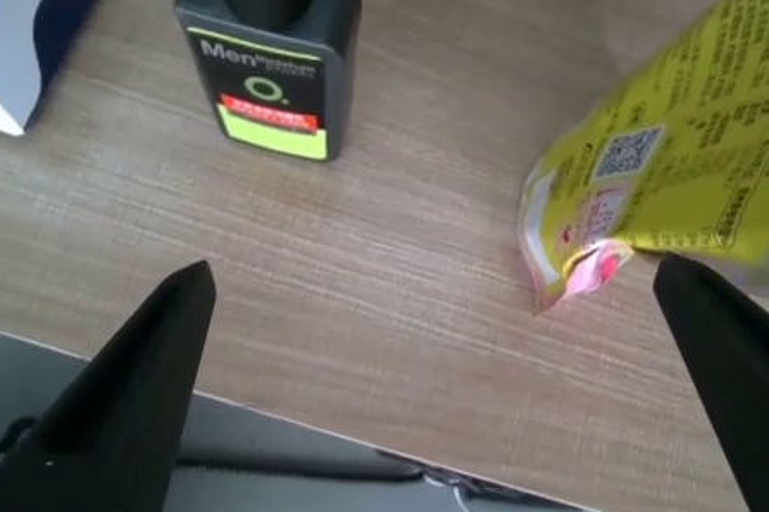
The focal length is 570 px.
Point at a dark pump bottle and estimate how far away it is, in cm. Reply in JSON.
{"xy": [273, 42], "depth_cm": 20.5}
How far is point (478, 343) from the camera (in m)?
0.295
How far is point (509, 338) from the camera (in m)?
0.297
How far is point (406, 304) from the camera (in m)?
0.294
